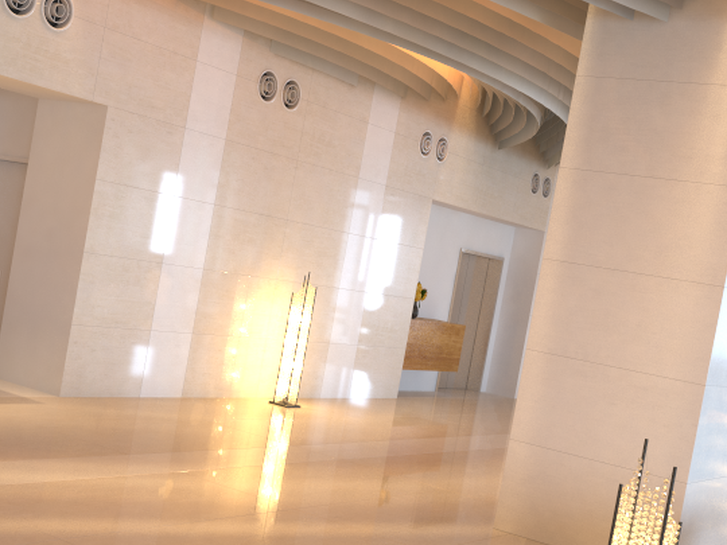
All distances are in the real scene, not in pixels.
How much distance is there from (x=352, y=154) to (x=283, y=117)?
1.37m

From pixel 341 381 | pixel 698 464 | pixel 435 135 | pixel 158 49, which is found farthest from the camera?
pixel 435 135

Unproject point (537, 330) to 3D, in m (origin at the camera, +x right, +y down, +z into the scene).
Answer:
(1.18, 0.39, 8.07)

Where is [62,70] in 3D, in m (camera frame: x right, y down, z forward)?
(-2.51, -1.68, 10.03)

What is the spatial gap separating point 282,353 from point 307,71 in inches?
118

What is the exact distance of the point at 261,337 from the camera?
42.0 ft

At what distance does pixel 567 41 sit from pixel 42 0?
454cm

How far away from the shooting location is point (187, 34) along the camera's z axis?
1120 centimetres

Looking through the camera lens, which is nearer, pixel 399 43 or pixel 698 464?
pixel 698 464

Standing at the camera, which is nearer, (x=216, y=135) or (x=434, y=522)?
(x=434, y=522)

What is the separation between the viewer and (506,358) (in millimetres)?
18397

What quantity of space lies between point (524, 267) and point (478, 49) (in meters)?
8.34

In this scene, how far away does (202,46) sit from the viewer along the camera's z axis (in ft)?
37.4

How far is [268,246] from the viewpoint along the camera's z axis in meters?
12.7

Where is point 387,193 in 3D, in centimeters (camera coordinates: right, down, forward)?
(28, -95, 1443)

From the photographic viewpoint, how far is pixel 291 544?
6.67 meters

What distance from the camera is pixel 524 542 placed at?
781 cm

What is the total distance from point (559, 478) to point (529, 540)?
0.47 metres

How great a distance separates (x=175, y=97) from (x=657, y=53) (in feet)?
16.4

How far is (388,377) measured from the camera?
15094mm

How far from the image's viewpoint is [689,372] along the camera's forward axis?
7484 millimetres

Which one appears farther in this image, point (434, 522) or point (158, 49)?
point (158, 49)

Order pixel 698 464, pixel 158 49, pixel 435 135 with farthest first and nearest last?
pixel 435 135 > pixel 158 49 > pixel 698 464
